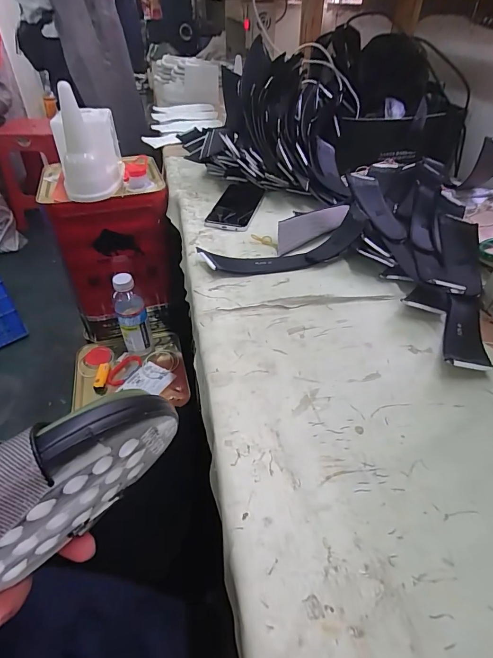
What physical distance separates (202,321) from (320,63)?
0.65 metres

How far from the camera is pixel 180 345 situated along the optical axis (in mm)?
951

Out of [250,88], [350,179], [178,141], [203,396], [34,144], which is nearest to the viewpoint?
[203,396]

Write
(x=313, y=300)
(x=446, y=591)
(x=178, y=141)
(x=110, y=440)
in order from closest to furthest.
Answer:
(x=110, y=440)
(x=446, y=591)
(x=313, y=300)
(x=178, y=141)

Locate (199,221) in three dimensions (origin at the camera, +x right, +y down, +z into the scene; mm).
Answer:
(-80, -184, 627)

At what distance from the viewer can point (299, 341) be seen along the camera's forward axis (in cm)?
41.1

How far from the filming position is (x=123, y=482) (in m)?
0.22

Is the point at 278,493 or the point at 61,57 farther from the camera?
the point at 61,57

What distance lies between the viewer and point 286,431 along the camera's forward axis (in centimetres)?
32.7

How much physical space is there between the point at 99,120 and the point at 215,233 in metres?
0.34

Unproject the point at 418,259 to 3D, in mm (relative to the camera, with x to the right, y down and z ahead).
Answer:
(249, -100, 529)

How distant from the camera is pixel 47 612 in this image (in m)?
0.30

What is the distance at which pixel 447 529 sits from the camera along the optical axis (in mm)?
269

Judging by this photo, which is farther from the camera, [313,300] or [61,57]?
[61,57]

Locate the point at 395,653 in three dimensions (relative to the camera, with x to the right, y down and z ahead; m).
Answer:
(0.087, 0.191, 0.215)

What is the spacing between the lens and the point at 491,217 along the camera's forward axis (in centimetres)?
60.1

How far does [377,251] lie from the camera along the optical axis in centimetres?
49.5

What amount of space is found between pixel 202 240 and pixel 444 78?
2.389 feet

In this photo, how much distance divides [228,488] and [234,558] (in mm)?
48

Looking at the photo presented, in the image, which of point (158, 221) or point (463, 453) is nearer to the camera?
point (463, 453)

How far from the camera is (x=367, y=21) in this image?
3.554 ft

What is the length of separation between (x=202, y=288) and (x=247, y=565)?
323mm

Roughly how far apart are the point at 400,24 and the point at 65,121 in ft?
2.56
